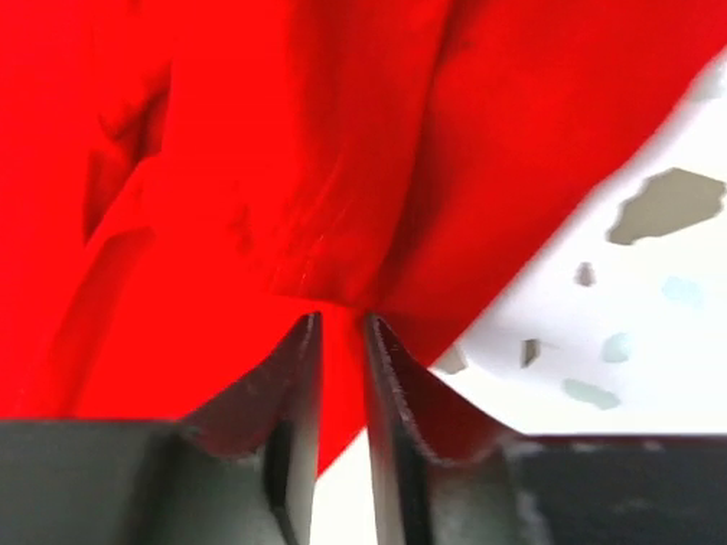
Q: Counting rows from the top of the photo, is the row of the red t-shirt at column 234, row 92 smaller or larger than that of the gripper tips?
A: smaller
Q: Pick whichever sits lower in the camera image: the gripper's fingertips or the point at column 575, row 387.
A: the point at column 575, row 387
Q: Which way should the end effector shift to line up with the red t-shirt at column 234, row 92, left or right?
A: left
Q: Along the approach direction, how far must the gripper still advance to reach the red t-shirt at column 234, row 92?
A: 1.9 inches
